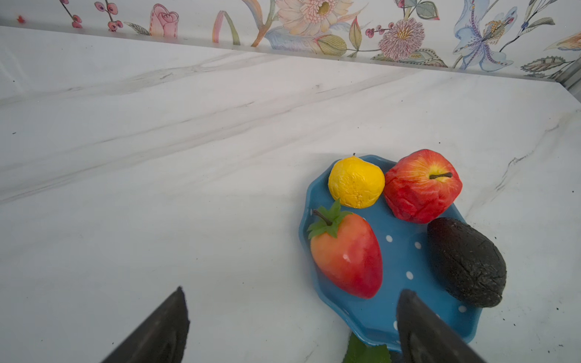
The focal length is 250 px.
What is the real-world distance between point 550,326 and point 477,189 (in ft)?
0.51

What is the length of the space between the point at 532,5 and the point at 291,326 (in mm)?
671

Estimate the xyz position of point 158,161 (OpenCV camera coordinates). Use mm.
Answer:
(-153, -23, 291)

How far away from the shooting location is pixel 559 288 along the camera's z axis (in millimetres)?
292

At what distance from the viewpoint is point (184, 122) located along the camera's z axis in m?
0.33

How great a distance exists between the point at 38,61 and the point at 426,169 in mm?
512

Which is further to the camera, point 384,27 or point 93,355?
point 384,27

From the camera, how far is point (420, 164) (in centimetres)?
24.7

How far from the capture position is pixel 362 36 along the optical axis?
468 mm

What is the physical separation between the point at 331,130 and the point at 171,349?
315 millimetres

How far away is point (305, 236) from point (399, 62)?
1.506 ft

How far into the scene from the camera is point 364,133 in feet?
1.21

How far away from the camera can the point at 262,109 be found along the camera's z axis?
36.1 cm

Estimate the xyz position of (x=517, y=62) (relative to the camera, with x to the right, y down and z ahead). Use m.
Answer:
(0.525, -0.258, 0.553)

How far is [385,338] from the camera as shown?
0.22 metres

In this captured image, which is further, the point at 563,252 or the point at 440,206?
the point at 563,252

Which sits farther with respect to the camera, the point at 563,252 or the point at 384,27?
the point at 384,27

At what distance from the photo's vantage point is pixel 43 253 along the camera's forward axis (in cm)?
22.6

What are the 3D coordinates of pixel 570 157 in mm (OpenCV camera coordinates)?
(481, -39, 421)

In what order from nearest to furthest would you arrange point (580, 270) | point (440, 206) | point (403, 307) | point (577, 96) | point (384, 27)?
point (403, 307) < point (440, 206) < point (580, 270) < point (384, 27) < point (577, 96)

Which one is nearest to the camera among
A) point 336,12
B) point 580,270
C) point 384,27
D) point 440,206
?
point 440,206

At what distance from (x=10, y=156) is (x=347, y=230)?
352 mm

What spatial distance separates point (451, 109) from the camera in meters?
0.44
